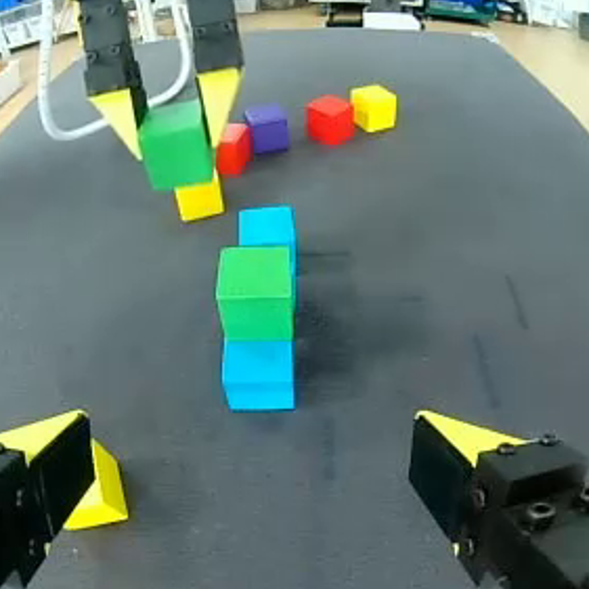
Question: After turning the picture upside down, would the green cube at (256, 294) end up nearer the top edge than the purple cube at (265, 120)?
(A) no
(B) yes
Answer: B

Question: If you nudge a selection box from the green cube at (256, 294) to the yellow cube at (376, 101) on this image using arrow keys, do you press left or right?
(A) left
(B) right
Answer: B

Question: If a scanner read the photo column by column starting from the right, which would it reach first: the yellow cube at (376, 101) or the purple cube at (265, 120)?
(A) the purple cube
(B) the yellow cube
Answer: B

